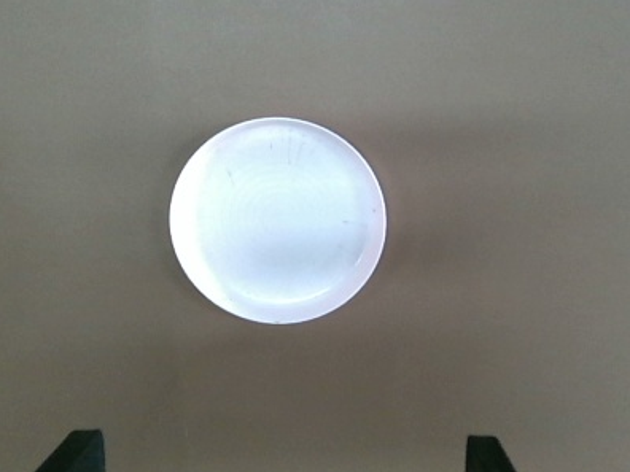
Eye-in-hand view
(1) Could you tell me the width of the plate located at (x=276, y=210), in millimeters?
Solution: approx. 185 millimeters
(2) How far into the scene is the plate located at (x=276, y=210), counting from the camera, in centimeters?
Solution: approx. 54.3 centimeters
